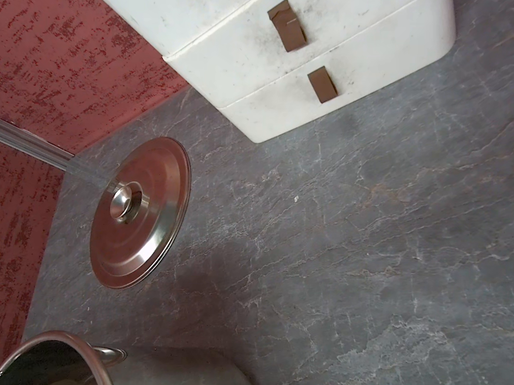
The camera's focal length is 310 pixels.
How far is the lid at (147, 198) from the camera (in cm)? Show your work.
Real size: about 26.0 cm
Endpoints: (104, 284), (176, 141)
Apparent size = sqrt((176 - 104)^2 + (284 - 141)^2) = 160 px
Distance from the camera = focal length * real size / apparent size = 310 * 26.0 / 160 = 50.4 cm
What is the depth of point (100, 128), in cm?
73.5
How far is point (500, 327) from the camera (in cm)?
23.9
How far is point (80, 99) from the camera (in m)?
0.66
